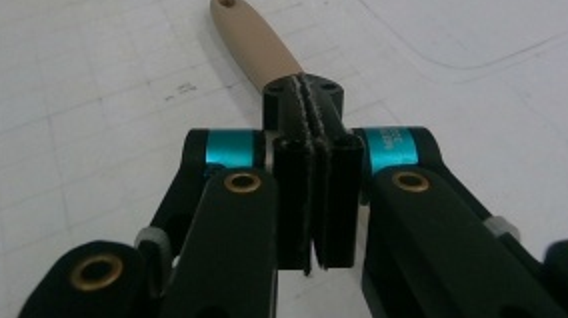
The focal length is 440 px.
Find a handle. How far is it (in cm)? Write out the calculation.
Location: (261, 53)
Endpoints: (232, 52), (267, 26)
Size in pixels = √((267 - 232)² + (52 - 26)²) = 44 px
Actual size ≈ 2.1 cm
Depth = focal length × actual size / size in pixels = 440 × 2.1 / 44 = 21.0 cm
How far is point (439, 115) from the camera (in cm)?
19.4
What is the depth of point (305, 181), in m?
0.076
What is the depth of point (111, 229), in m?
0.164
